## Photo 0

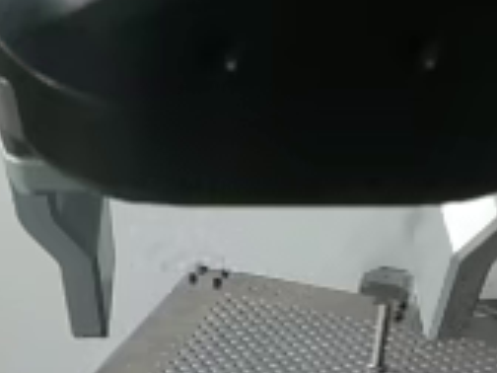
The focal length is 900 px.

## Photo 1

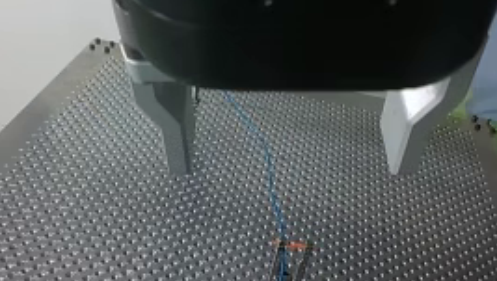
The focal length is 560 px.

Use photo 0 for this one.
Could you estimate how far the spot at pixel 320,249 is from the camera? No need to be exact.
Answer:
Approximately 1530 mm.
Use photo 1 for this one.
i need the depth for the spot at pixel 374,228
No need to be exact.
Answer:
Approximately 805 mm.
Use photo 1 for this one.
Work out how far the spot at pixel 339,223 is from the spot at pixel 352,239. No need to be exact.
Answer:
Approximately 32 mm.
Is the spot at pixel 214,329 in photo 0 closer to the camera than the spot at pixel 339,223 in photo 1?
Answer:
No.
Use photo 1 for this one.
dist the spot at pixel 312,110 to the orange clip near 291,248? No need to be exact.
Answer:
Approximately 365 mm.
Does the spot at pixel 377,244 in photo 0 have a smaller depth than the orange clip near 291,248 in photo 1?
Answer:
No.
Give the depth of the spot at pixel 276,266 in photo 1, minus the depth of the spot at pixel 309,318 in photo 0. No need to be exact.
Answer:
-253 mm.
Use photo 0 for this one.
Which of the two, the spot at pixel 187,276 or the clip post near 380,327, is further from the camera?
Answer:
The spot at pixel 187,276.
